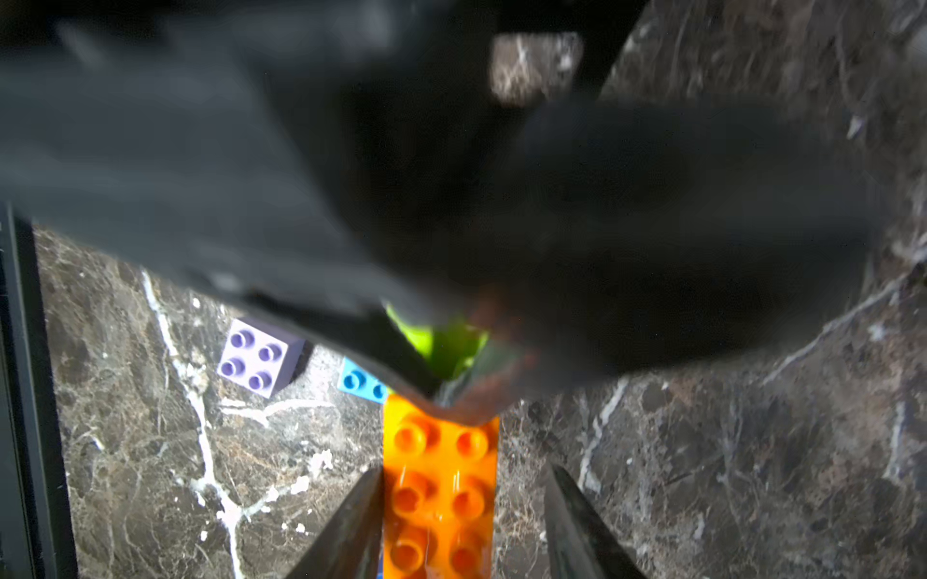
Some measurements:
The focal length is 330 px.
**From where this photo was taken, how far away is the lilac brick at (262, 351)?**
17.2 cm

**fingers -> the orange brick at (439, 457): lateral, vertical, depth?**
0.6 cm to the left, 1.2 cm up, 0.1 cm back

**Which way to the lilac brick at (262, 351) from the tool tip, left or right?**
left

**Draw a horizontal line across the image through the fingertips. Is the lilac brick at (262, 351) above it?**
yes

